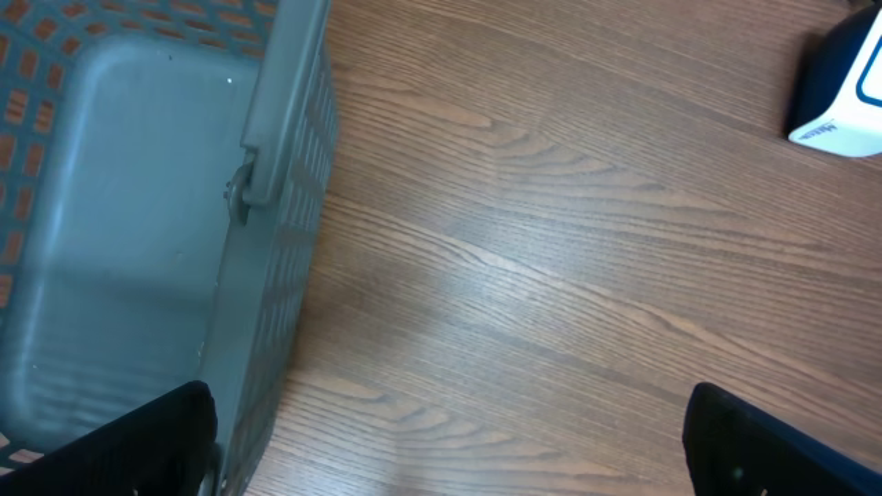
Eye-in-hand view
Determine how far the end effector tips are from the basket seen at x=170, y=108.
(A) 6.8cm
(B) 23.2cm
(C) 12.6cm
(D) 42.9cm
D
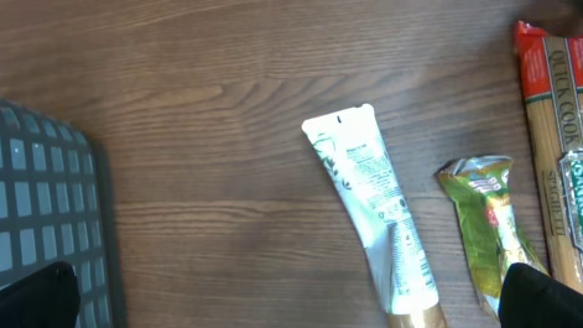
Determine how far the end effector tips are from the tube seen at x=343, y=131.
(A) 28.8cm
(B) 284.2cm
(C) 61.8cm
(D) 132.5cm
A
